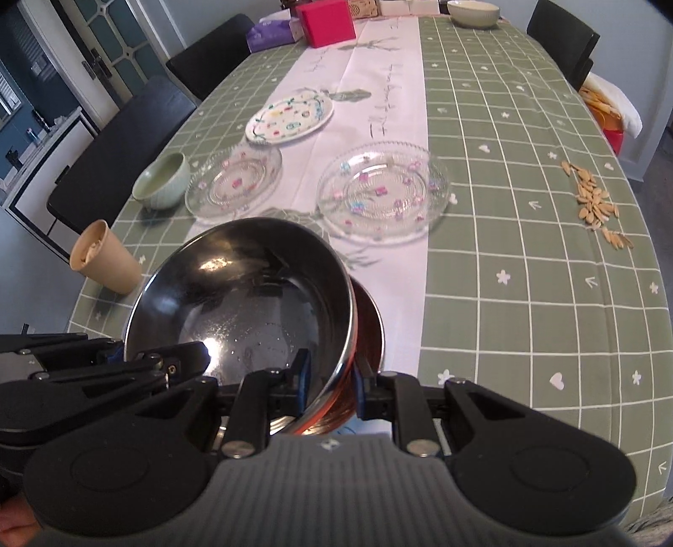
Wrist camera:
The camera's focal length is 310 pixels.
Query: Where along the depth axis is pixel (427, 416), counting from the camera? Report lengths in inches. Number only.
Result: 2.7
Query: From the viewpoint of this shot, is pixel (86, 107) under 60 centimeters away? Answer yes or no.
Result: no
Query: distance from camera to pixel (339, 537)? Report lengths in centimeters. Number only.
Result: 3.5
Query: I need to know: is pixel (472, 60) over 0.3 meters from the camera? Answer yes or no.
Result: yes
